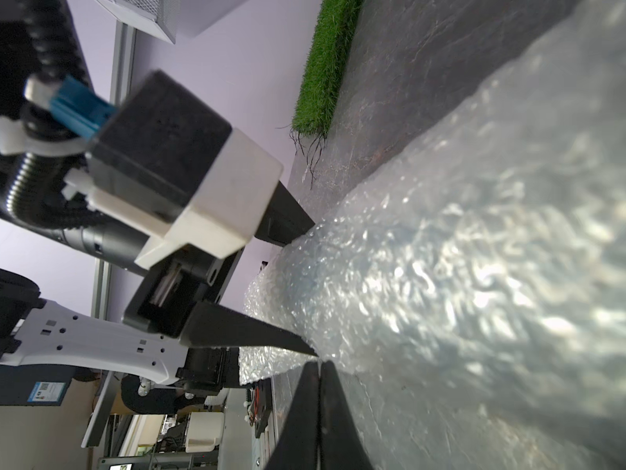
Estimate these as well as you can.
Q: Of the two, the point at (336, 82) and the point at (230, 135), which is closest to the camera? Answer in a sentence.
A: When the point at (336, 82) and the point at (230, 135) are compared by distance to the camera, the closer is the point at (230, 135).
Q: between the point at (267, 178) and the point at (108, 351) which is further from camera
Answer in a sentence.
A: Of the point at (267, 178) and the point at (108, 351), the camera is farther from the point at (108, 351).
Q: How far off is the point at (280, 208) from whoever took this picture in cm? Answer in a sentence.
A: Measured from the camera, the point at (280, 208) is 16.2 centimetres away.
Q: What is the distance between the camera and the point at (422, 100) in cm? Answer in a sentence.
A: The z-distance from the camera to the point at (422, 100) is 17.3 centimetres.
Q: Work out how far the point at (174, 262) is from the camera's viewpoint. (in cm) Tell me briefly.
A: The scene depth at the point at (174, 262) is 13.6 centimetres.
